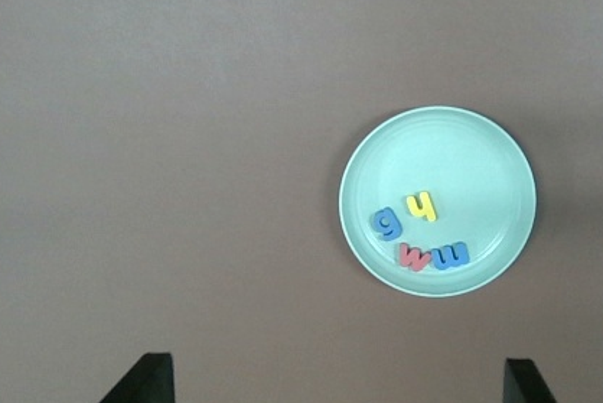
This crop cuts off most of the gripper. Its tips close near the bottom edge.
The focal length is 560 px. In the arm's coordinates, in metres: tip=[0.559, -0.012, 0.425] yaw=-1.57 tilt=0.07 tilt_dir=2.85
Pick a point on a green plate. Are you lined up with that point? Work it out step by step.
Green plate: pixel (465, 152)
Where the gripper would land: (374, 170)
Error right in the picture ≈ 0.095 m
Error up in the picture ≈ 0.017 m
Picture right, in the arm's axes = (cos(yaw), sin(yaw)) = (cos(-1.57), sin(-1.57)) = (0.001, -1.000)
Picture up, in the arm's axes = (-sin(yaw), cos(yaw)) = (1.000, 0.001)
Move = error right × picture right + error up × picture up = 0.095 × (0.001, -1.000) + 0.017 × (1.000, 0.001) = (0.017, -0.095) m
New position = tip + move = (0.559, -0.012) + (0.017, -0.095) = (0.576, -0.107) m
Distance to move = √(0.017² + (-0.095)²) = 0.097 m
Lined up (within 0.02 m)? 0.097 ≥ 0.02, so no
